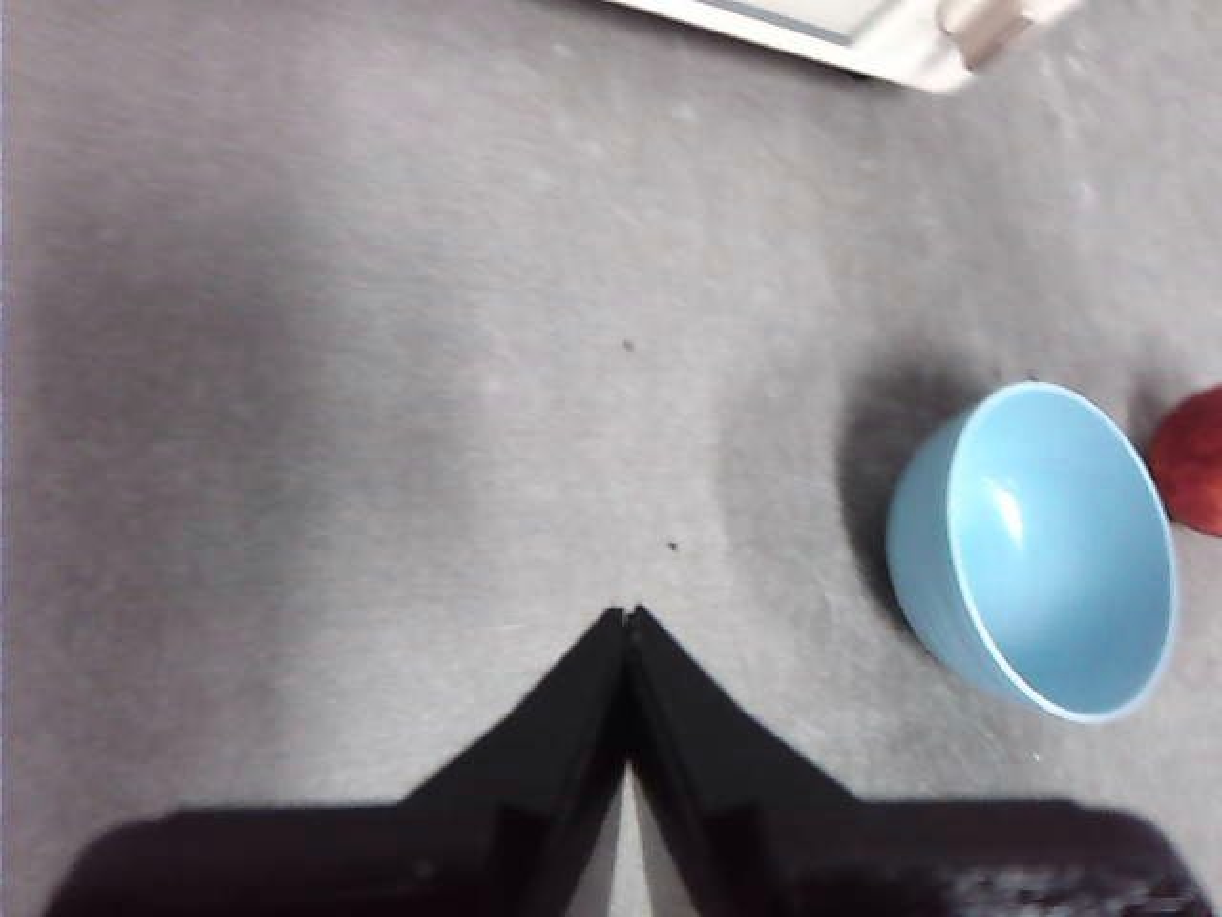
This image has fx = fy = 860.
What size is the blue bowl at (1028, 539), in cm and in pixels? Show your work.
True span ≈ 11.5 cm
Edge pixels: (947, 425), (1135, 706)
Span in the image = √((1135 - 947)² + (706 - 425)²) = 338 px
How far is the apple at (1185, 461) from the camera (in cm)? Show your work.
True span ≈ 5.7 cm
Edge pixels: (1185, 402), (1185, 522)
Span in the image = 522 - 402 = 120 px
Distance = focal length × true span / span in the image = 860 × 5.7 / 120 = 40.9 cm
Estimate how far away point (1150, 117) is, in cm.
51.2
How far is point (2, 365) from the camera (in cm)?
21.6
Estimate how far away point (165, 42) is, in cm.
25.4
